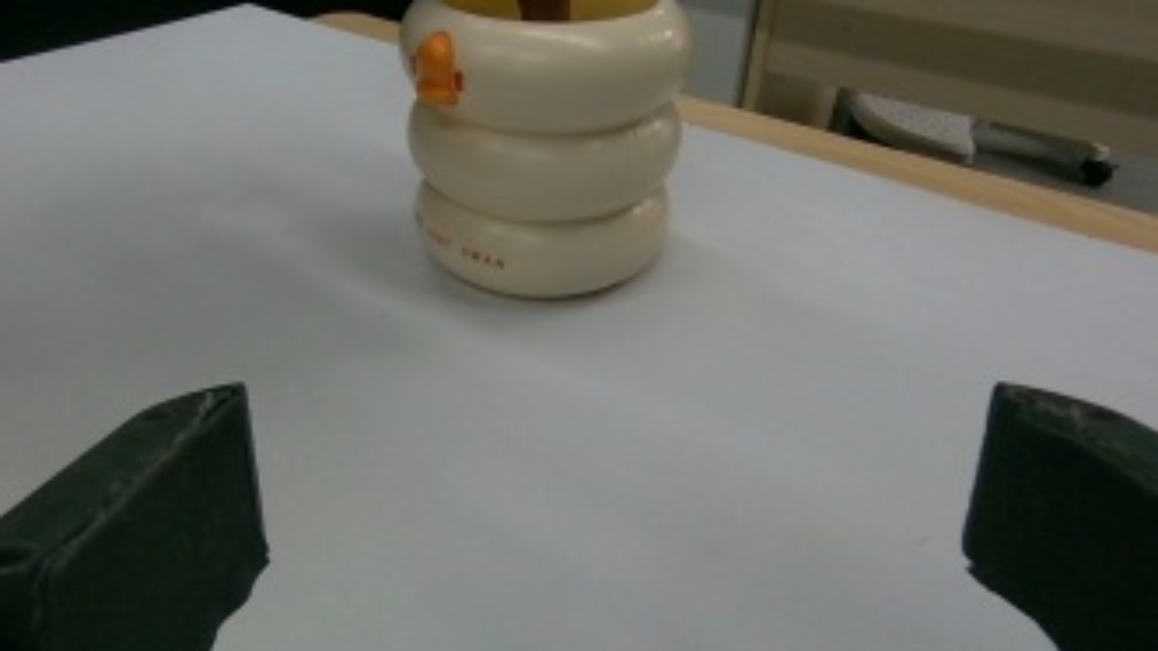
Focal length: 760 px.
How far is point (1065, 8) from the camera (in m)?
1.107
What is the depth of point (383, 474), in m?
0.221
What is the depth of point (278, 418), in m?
0.239
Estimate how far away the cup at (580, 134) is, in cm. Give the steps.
Real size ≈ 9.7 cm
Edge pixels: (408, 129), (680, 138)
Size in pixels = √((680 - 408)² + (138 - 129)²) = 272 px
Depth = focal length × real size / size in pixels = 760 × 9.7 / 272 = 27.1 cm
